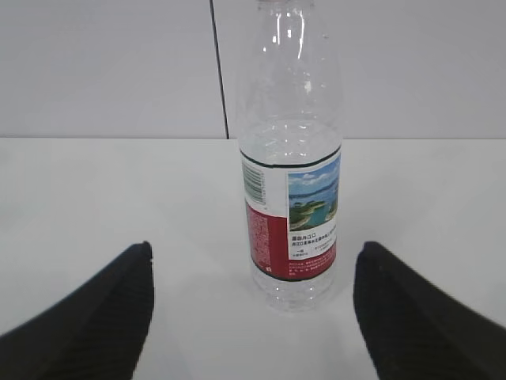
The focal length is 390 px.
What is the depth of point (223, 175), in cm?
44.8
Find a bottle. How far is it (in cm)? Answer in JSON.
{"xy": [288, 83], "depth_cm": 20.1}
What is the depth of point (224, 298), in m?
0.298
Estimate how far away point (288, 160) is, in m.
0.213
